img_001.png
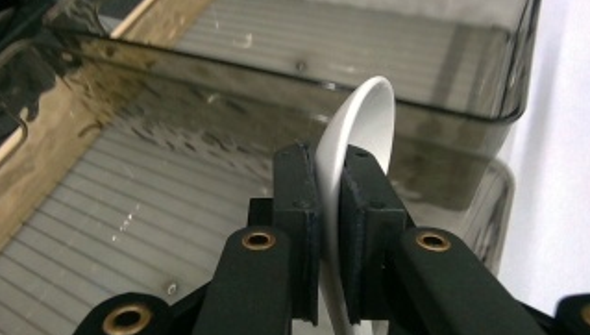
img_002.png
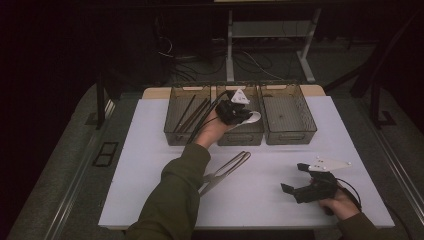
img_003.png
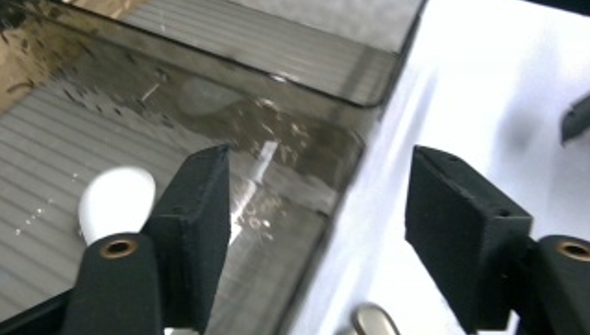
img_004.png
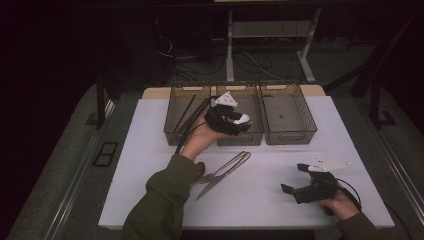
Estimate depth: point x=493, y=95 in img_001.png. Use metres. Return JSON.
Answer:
{"result_m": 0.249}
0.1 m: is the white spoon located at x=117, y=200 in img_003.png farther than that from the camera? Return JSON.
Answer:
{"result": true}
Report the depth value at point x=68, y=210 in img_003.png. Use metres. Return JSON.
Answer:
{"result_m": 0.232}
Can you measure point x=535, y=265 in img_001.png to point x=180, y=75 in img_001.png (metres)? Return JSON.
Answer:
{"result_m": 0.191}
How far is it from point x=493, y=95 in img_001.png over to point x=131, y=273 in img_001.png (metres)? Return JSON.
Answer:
{"result_m": 0.235}
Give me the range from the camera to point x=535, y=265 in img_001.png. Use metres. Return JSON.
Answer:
{"result_m": 0.193}
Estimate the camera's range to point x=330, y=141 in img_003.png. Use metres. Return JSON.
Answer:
{"result_m": 0.211}
